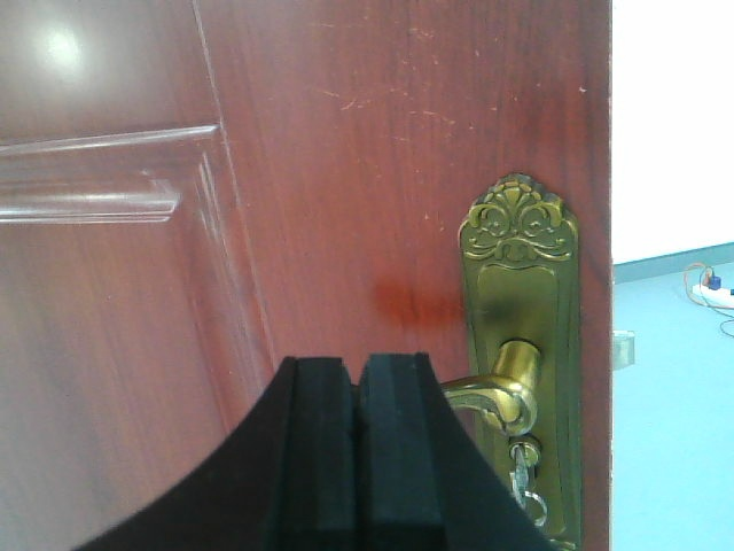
> Q: distance between pixel (557, 292) and pixel (240, 82)?
1) 20.9 centimeters
2) 10.1 centimeters
1
> From this vantage point, how far off is pixel (551, 428)?
1) 94.4 centimeters
2) 57.1 centimeters
3) 34.5 centimeters
3
> Give me the depth of pixel (240, 82).
1) 8.2 centimeters
2) 31.9 centimeters
3) 16.1 centimeters
4) 4.1 centimeters
2
> How far does pixel (21, 349) lie from the point of view of this shot?
1) 5.5 centimeters
2) 23.0 centimeters
3) 11.2 centimeters
4) 47.2 centimeters
4
> Can you see whether pixel (452, 87) or pixel (364, 302) is farther from the camera?
1) pixel (452, 87)
2) pixel (364, 302)
2
> Please estimate how far pixel (364, 302) lies from pixel (551, 428).
1) 29.6 centimeters
2) 64.7 centimeters
3) 13.6 centimeters
4) 141.4 centimeters
3
> What's the distance from my viewpoint to pixel (423, 53)?
1) 8.2 centimeters
2) 28.3 centimeters
3) 12.4 centimeters
4) 18.7 centimeters
2
